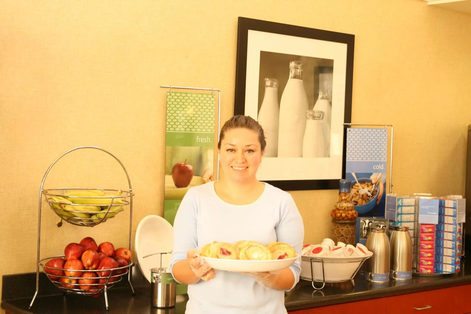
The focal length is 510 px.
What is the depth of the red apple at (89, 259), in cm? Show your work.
Edges: (91, 249), (91, 270)
Actual size ≈ 6.8 cm
Apparent size = 270 - 249 = 21 px
Distance from the camera = focal length · actual size / apparent size = 510 · 6.8 / 21 = 165.1 cm
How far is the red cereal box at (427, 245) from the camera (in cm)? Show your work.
Edges: (419, 245), (435, 245)
Actual size ≈ 7.3 cm
Apparent size = 435 - 419 = 16 px
Distance from the camera = focal length · actual size / apparent size = 510 · 7.3 / 16 = 232.7 cm
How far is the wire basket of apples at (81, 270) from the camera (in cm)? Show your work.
Edges: (42, 266), (129, 266)
Actual size ≈ 29.1 cm
Apparent size = 129 - 42 = 87 px
Distance from the camera = focal length · actual size / apparent size = 510 · 29.1 / 87 = 170.6 cm
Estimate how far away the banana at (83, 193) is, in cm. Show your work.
Edges: (64, 193), (103, 193)
Actual size ≈ 13.9 cm
Apparent size = 103 - 64 = 39 px
Distance from the camera = focal length · actual size / apparent size = 510 · 13.9 / 39 = 181.8 cm
